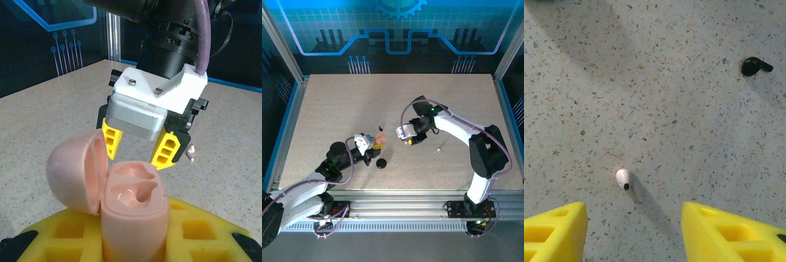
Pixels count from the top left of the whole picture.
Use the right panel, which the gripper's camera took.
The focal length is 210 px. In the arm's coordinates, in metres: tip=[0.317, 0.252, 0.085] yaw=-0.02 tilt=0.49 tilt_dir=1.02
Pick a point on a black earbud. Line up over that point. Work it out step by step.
Black earbud: pixel (755, 66)
Where the gripper would land: (608, 174)
Offset right in the picture ~ 0.128 m
Offset up in the picture ~ 0.089 m
Picture right, in the arm's axes = (cos(yaw), sin(yaw)) = (cos(-0.02), sin(-0.02)) = (1.000, -0.020)
Picture up, in the arm's axes = (-sin(yaw), cos(yaw)) = (0.020, 1.000)
Move = offset right * picture right + offset up * picture up = 0.128 * (1.000, -0.020) + 0.089 * (0.020, 1.000) = (0.130, 0.086) m
Goal = tip + move = (0.317, 0.252) + (0.130, 0.086) = (0.447, 0.338) m
Distance to move = sqrt(0.130**2 + 0.086**2) = 0.156 m
Lined up before the move (within 0.02 m)? 0.156 >= 0.02, so no
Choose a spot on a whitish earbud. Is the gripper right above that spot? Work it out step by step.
Whitish earbud: pixel (625, 180)
Where the gripper would land: (608, 174)
Offset right in the picture ~ 0.010 m
Offset up in the picture ~ -0.001 m
Picture right, in the arm's axes = (cos(yaw), sin(yaw)) = (cos(-0.02), sin(-0.02)) = (1.000, -0.020)
Picture up, in the arm's axes = (-sin(yaw), cos(yaw)) = (0.020, 1.000)
Move = offset right * picture right + offset up * picture up = 0.010 * (1.000, -0.020) + (-0.001) * (0.020, 1.000) = (0.010, -0.001) m
Goal = tip + move = (0.317, 0.252) + (0.010, -0.001) = (0.327, 0.251) m
Distance to move = sqrt(0.010**2 + (-0.001)**2) = 0.010 m
Lined up (within 0.02 m)? 0.010 < 0.02, so yes
